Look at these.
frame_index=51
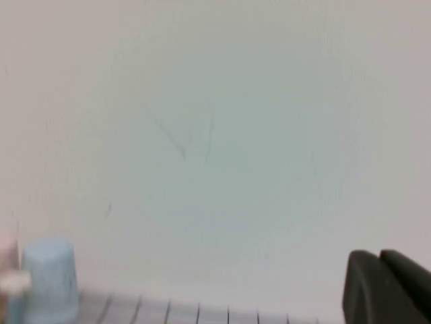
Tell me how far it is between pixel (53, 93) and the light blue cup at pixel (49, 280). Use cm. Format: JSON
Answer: {"result_cm": 27.9}
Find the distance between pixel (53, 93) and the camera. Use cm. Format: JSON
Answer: {"result_cm": 61.2}
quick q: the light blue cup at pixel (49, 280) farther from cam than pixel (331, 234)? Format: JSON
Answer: {"result": false}
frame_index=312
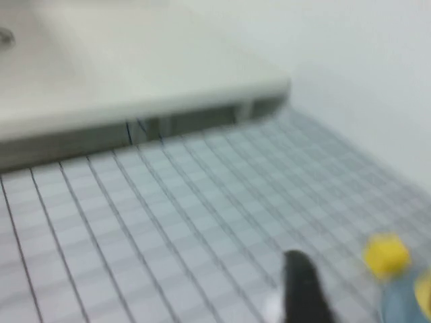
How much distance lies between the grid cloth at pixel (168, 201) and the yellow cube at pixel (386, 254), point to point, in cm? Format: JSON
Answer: {"result_cm": 28.1}
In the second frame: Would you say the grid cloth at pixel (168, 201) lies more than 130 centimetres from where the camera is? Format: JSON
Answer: {"result": false}
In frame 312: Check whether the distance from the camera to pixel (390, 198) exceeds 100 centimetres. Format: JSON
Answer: {"result": false}
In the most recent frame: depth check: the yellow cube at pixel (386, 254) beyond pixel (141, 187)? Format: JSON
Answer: {"result": false}
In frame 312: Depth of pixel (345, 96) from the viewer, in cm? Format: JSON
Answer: {"result_cm": 71.0}
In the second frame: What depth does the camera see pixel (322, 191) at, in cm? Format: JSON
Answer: {"result_cm": 61.7}
